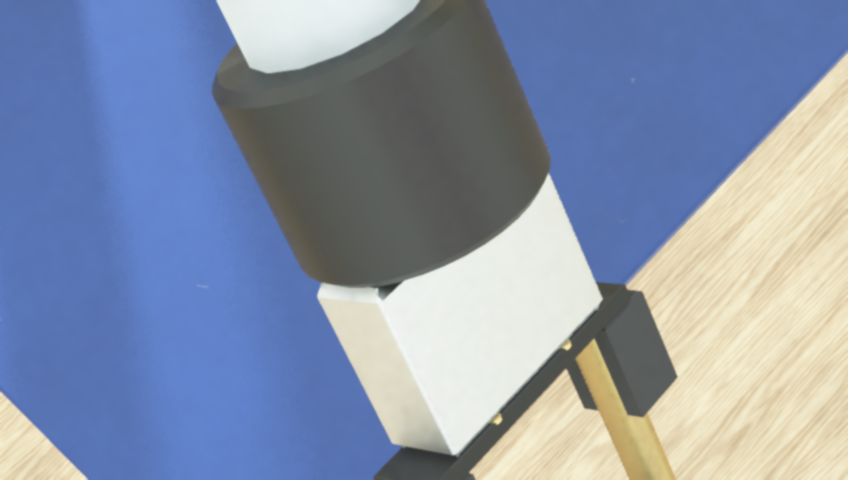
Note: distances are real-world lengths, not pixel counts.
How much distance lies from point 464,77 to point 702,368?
102.0 cm

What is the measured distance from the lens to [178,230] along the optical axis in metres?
0.75

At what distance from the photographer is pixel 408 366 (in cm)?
46.0

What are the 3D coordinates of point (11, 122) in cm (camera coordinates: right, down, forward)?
(-17.8, -5.1, 75.7)

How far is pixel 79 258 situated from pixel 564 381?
0.73 m

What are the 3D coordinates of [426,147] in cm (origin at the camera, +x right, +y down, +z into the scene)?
(0.1, -2.3, 43.1)

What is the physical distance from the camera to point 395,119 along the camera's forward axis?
426 millimetres

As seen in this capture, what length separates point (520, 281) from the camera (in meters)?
0.49

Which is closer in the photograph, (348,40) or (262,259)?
(348,40)

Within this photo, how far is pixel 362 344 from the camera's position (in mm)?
468

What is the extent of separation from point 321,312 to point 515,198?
0.990 feet

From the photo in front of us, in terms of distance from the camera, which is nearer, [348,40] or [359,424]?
[348,40]

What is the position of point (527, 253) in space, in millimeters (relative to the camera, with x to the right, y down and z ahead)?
(29, 4, 488)

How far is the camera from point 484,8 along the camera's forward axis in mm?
447

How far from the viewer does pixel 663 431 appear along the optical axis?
1.41 m

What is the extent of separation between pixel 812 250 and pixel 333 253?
1049 mm

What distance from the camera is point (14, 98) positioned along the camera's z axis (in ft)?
2.49

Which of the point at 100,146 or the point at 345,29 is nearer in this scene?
the point at 345,29

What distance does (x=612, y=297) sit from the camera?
516mm

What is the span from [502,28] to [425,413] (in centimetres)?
32.9
